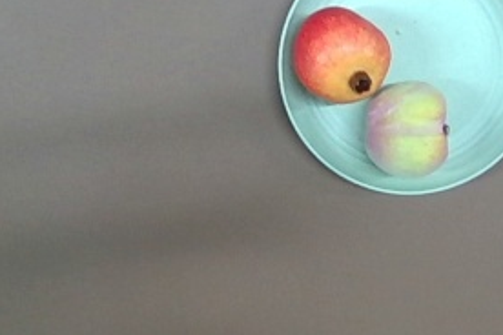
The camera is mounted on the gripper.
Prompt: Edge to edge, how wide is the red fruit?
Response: 3.0 inches

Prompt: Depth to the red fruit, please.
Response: 21.0 inches

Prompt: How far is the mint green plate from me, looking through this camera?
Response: 23.6 inches

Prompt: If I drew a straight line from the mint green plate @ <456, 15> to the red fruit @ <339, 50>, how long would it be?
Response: 4.9 inches

